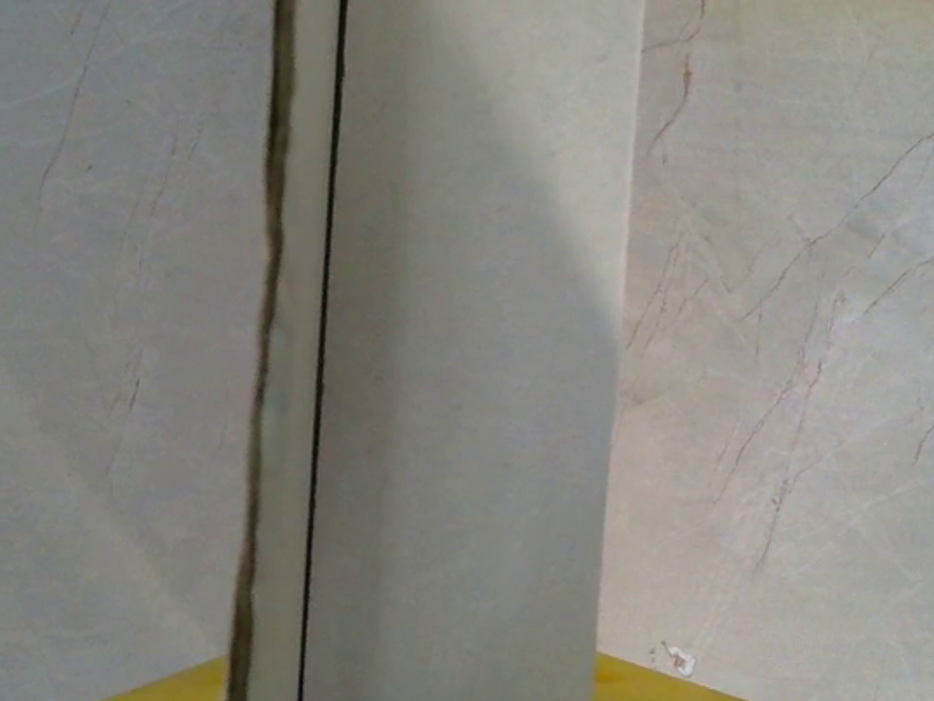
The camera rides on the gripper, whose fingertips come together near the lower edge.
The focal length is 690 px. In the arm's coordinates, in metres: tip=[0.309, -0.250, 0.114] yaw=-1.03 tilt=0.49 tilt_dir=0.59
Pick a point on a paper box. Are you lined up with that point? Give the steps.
Paper box: at (453, 383)
Spot straight below the gripper: (413, 678)
Gap right in the picture ≈ 0.005 m
Gap up in the picture ≈ 0.038 m
Picture right, in the arm's axes = (cos(yaw), sin(yaw)) = (cos(-1.03), sin(-1.03)) = (0.515, -0.857)
Picture up, in the arm's axes = (-sin(yaw), cos(yaw)) = (0.857, 0.515)
Move = gap right * picture right + gap up * picture up = 0.005 * (0.515, -0.857) + 0.038 * (0.857, 0.515) = (0.035, 0.015) m
Goal = tip + move = (0.309, -0.250) + (0.035, 0.015) = (0.344, -0.235) m
Distance to move = sqrt(0.035^2 + 0.015^2) = 0.038 m
Lined up (within 0.02 m)? 0.038 >= 0.02, so no
